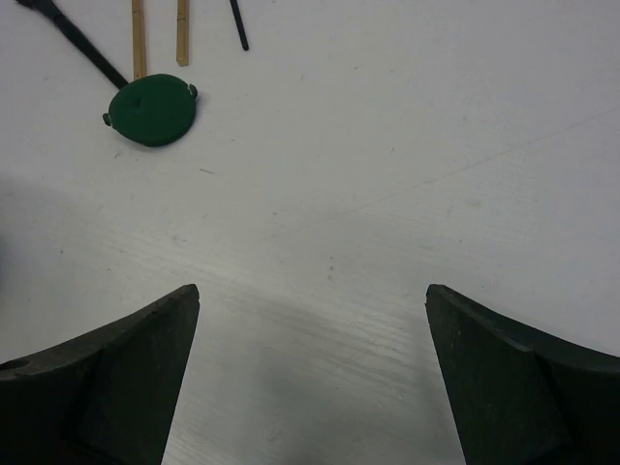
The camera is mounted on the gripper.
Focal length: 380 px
the spot at pixel 418,428 depth value:
16.0 centimeters
viewer distance to the spot at pixel 373,252:
19.4 centimeters
distance from camera to the spot at pixel 116,218:
22.0 centimeters
the spot at pixel 18,71 depth beyond the spot at pixel 485,116:
6.5 centimeters
camera depth of the spot at pixel 351,65:
24.6 centimeters
lens-to-spot at pixel 357,116 distance:
22.9 centimeters
